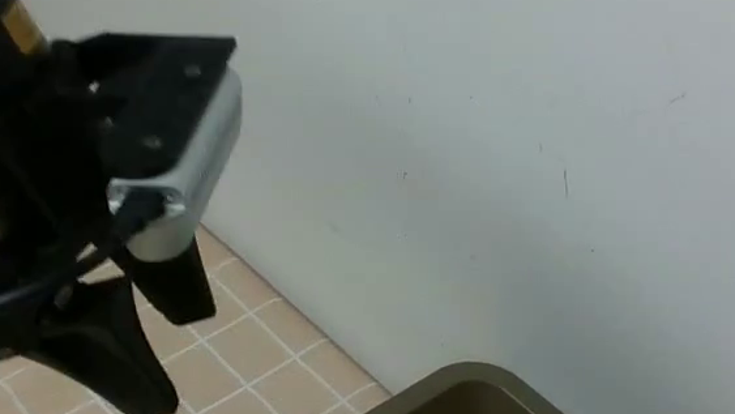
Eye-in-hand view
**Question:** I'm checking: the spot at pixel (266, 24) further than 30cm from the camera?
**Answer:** Yes

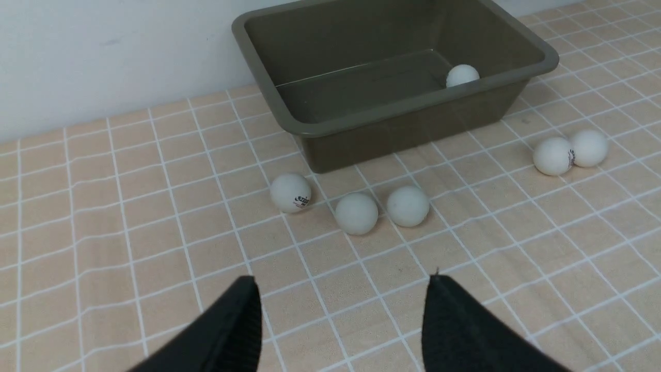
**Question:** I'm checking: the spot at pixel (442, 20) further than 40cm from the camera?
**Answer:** Yes

